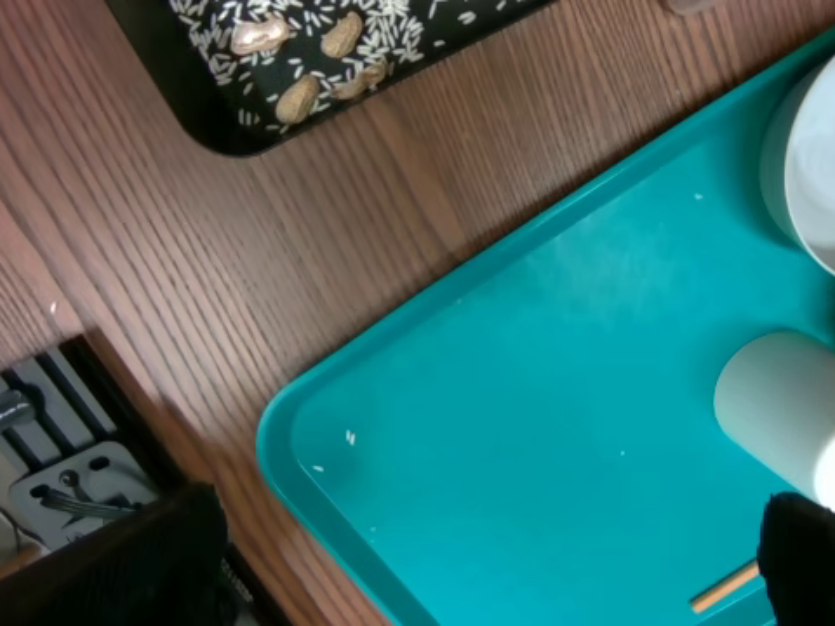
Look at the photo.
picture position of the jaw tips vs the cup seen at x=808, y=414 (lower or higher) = lower
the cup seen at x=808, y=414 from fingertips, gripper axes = right 0.143 m, down 0.082 m, forward 0.140 m
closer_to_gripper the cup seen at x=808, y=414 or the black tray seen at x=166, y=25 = cup
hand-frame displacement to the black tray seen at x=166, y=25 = left 0.146 m, up 0.078 m, forward 0.208 m
